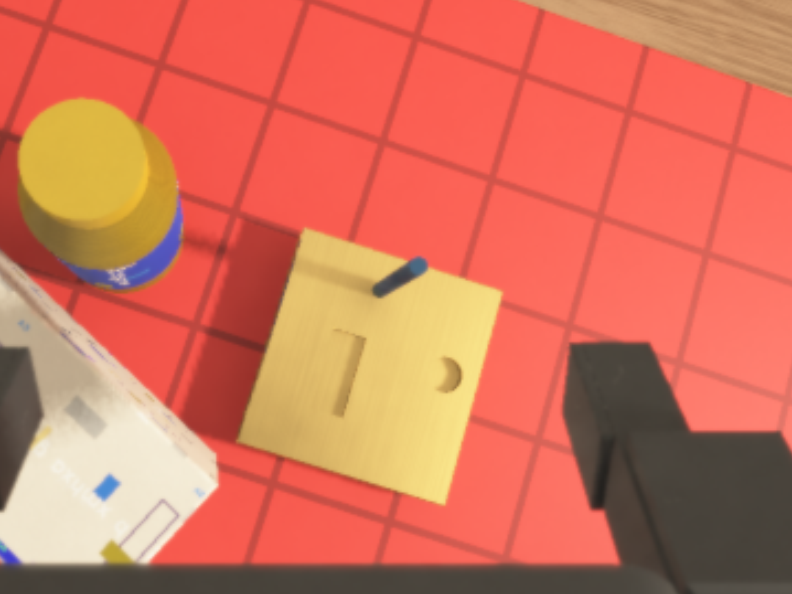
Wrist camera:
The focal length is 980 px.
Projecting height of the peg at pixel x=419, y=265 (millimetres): 63 mm
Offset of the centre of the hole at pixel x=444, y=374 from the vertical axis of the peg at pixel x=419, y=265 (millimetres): 35 mm
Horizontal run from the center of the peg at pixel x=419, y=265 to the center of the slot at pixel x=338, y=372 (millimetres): 31 mm
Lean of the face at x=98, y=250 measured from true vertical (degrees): 22 degrees
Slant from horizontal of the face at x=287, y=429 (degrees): 0 degrees
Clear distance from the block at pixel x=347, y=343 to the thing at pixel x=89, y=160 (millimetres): 38 mm
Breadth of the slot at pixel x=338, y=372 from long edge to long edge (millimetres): 12 mm
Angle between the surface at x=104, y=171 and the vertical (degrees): 90 degrees
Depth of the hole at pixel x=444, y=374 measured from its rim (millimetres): 5 mm
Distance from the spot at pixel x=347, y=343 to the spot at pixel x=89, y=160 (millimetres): 124 mm
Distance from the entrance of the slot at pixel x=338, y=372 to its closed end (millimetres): 4 mm
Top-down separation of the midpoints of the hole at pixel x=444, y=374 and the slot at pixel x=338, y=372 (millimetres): 36 mm
